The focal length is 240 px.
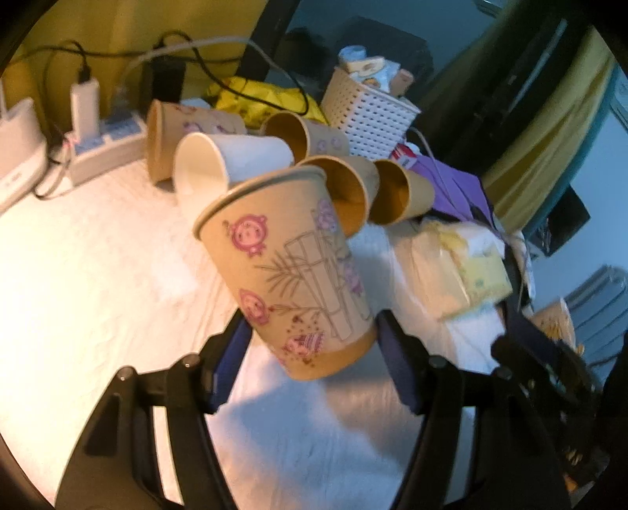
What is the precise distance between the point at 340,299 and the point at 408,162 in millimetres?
295

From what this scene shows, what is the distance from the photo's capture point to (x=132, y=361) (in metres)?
0.101

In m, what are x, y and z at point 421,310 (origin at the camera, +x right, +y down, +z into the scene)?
(0.106, 0.055, 0.211)

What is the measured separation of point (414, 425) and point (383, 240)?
18.4 cm

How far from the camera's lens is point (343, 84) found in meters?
0.239

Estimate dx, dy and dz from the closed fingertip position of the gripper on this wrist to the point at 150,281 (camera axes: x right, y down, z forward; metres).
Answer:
(-0.107, -0.016, 0.003)

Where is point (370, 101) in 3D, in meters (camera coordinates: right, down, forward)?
(0.067, -0.173, 0.228)

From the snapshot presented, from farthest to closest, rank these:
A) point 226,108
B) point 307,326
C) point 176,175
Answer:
point 226,108 > point 176,175 > point 307,326

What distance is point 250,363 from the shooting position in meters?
0.133

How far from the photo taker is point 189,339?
0.126 meters

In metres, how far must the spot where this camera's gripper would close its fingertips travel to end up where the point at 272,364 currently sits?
0.043

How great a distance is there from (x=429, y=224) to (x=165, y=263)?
245mm

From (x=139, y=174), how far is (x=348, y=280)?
0.211 m

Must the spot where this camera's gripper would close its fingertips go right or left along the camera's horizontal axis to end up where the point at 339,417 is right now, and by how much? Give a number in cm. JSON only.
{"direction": "right", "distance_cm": 1.9}

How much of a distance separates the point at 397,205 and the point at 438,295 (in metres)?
0.098

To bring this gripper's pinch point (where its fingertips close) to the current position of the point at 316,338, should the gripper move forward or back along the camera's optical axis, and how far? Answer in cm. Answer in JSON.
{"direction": "back", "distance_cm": 4.1}

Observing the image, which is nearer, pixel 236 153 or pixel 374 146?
pixel 236 153

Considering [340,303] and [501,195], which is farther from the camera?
[501,195]

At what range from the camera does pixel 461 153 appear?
742 millimetres

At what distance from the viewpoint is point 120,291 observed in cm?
12.0

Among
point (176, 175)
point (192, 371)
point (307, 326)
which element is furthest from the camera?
point (176, 175)

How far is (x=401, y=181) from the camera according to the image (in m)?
0.219

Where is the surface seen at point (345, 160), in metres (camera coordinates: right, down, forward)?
(0.025, -0.071, 0.172)

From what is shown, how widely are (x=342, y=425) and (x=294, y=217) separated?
13.5 cm

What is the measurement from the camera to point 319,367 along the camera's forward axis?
92mm

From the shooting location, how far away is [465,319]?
8.95 inches

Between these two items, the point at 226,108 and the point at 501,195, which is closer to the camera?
the point at 226,108
